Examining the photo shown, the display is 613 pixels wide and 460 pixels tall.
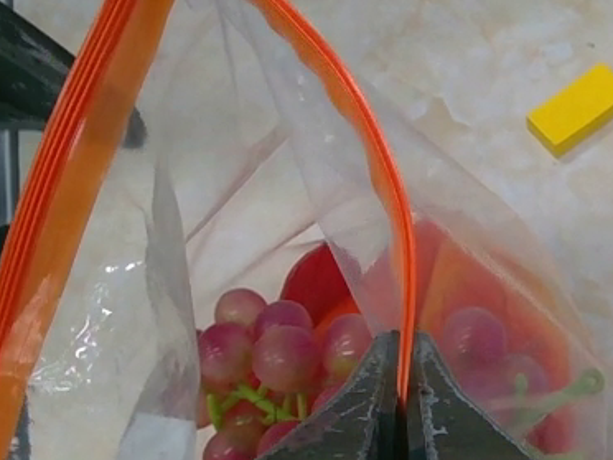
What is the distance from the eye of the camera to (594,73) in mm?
352

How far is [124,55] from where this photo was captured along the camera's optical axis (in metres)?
0.135

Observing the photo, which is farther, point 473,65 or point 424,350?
point 473,65

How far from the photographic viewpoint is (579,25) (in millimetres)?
381

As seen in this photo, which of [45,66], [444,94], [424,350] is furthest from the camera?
[444,94]

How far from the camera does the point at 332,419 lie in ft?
0.317

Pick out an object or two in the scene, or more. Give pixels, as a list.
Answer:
- zipper strip [79,165]

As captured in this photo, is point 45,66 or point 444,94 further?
point 444,94

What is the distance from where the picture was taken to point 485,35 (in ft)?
1.302

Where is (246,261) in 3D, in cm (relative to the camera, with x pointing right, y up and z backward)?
(-2.8, -1.6, -36.4)

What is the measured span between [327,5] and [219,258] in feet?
0.574

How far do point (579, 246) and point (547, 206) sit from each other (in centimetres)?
2.6

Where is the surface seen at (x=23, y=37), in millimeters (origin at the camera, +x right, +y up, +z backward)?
(-53, 37, -149)

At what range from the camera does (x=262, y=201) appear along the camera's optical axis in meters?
0.377

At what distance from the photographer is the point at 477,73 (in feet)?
1.274

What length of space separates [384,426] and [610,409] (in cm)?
24.0

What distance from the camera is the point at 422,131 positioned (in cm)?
38.3
